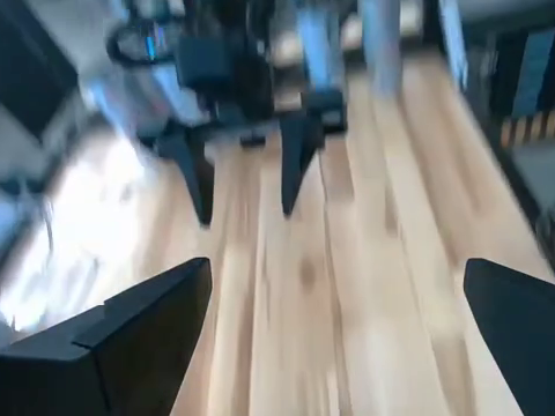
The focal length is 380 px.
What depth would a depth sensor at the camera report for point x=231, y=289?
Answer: 45.6 centimetres.
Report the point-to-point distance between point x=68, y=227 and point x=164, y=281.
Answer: 61.7 centimetres.
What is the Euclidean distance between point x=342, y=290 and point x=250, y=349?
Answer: 11.8 centimetres.
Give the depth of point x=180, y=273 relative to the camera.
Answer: 9.4 centimetres.
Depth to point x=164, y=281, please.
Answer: 8.8 centimetres.
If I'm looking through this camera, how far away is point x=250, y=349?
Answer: 40.0 centimetres.
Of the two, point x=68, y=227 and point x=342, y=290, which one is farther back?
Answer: Point x=68, y=227.
